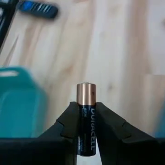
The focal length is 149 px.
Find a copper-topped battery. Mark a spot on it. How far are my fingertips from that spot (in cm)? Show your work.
Where the fingertips would meet: pixel (87, 109), depth: about 11.0 cm
Copper-topped battery: pixel (85, 119), depth: about 9.9 cm
Ahead = object depth - fingertip depth = 9.9 - 11.0 = -1.1 cm
Right of the fingertips: about -0.2 cm
Down from the fingertips: about 0.4 cm
Total distance = sqrt(ahead^2 + right^2 + down^2) = sqrt((-1.1)^2 + (-0.2)^2 + 0.4^2) = 1.2 cm
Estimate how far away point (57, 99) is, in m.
0.296
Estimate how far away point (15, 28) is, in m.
0.416
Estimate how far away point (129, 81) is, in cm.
26.2
